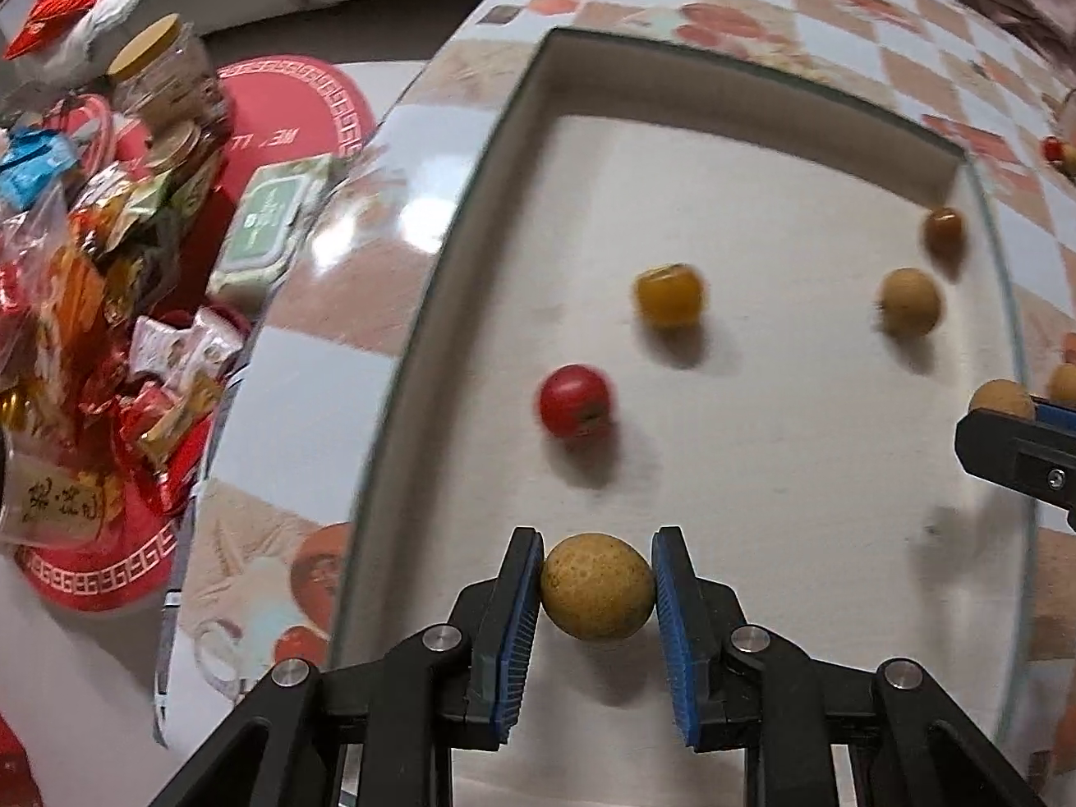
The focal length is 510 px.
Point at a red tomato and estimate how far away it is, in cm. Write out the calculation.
Location: (577, 400)
Opposite edges: (537, 411), (611, 390)
Apparent size = √((611 - 537)² + (411 - 390)²) = 77 px
Physical size ≈ 2.1 cm
Depth = focal length · physical size / apparent size = 510 · 2.1 / 77 = 13.9 cm
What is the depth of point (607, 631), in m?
0.11
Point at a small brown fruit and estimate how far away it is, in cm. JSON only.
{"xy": [943, 227], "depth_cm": 17.7}
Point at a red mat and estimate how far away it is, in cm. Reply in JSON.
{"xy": [298, 107], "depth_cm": 45.2}
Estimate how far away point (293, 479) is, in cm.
15.0
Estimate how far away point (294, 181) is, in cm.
34.4
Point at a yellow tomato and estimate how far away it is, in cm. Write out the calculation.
Location: (669, 295)
Opposite edges: (638, 302), (705, 290)
Apparent size = √((705 - 638)² + (302 - 290)²) = 68 px
Physical size ≈ 2.1 cm
Depth = focal length · physical size / apparent size = 510 · 2.1 / 68 = 15.8 cm
